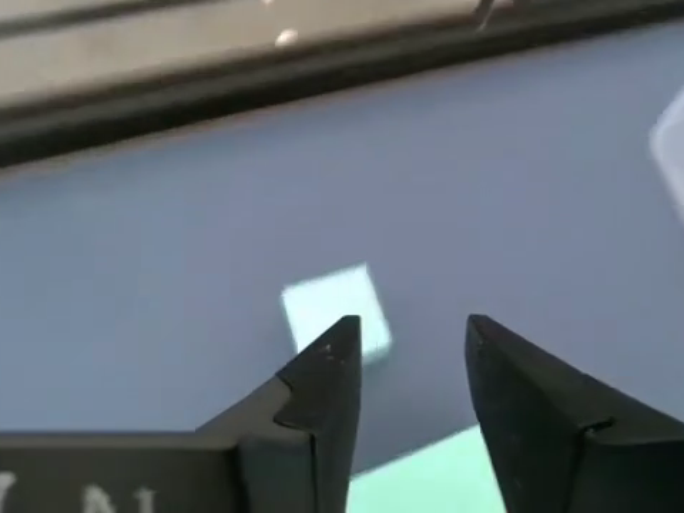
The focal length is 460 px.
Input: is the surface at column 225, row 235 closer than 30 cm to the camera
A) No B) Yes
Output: B
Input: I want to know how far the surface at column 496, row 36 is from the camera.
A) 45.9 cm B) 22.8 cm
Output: B
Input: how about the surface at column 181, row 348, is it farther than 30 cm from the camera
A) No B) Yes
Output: A
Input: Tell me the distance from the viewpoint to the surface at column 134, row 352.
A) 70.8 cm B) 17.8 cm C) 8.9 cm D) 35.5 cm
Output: B
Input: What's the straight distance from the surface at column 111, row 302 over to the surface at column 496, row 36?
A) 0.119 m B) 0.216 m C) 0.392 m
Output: B
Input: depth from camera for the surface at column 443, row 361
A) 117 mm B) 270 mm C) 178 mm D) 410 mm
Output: C
